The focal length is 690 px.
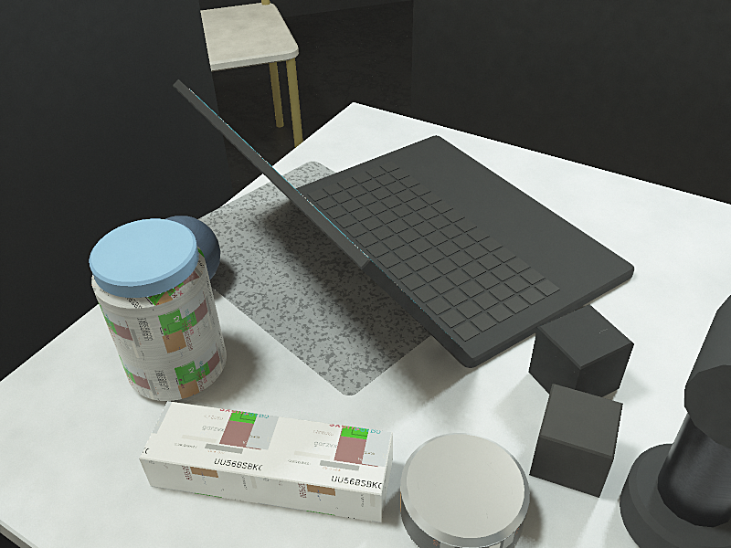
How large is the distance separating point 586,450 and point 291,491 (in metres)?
0.198

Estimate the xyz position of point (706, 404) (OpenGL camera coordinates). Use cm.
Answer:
(17.7, -6.7, -35.9)

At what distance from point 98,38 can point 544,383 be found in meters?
0.680

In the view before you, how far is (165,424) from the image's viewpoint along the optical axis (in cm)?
49.6

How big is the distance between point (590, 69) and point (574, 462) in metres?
0.629

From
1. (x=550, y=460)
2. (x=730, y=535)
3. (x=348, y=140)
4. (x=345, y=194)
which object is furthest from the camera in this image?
(x=348, y=140)

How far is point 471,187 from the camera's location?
0.751 metres

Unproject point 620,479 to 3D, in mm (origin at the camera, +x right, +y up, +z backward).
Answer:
(183, -147, -496)

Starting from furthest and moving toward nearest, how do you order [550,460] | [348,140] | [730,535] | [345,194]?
[348,140] > [345,194] > [550,460] > [730,535]

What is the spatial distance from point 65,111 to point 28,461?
0.492 meters

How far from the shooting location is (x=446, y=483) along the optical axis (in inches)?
17.99

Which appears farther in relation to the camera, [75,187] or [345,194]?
[75,187]

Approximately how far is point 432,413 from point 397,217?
9.43 inches

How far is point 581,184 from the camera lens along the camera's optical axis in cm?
77.3

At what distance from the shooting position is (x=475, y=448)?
47.6 centimetres

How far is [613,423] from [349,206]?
36.0 centimetres

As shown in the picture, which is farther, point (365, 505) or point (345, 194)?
point (345, 194)

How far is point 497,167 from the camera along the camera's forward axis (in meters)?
0.801

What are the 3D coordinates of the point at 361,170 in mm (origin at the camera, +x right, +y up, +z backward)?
(-5, 117, -781)

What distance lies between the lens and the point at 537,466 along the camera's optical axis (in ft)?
1.600

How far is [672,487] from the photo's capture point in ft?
1.409

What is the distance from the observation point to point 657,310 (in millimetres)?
621
